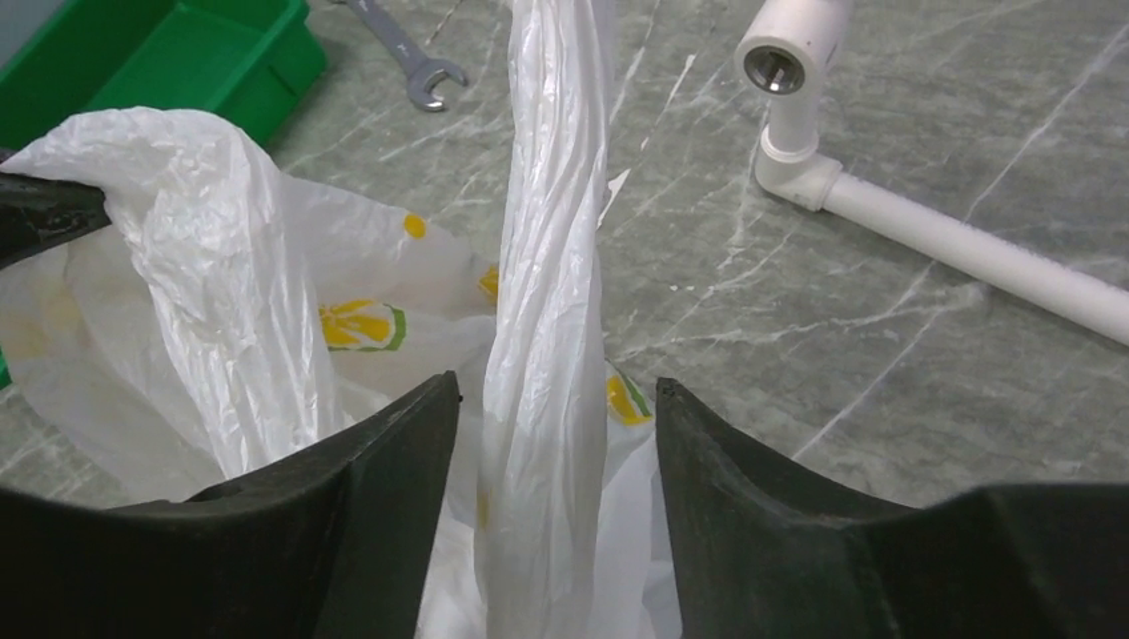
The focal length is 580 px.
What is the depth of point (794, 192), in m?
0.361
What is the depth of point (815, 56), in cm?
23.7
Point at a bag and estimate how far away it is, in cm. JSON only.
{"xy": [233, 322], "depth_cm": 14.1}
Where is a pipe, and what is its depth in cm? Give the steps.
Pixel: (1060, 289)
Endpoints: (974, 276), (992, 236)
Apparent size = √((992 - 974)² + (276 - 236)²) = 44 px
True size ≈ 2.4 cm
Distance from the camera = focal length · true size / apparent size = 580 · 2.4 / 44 = 31.6 cm
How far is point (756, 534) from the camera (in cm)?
6.5
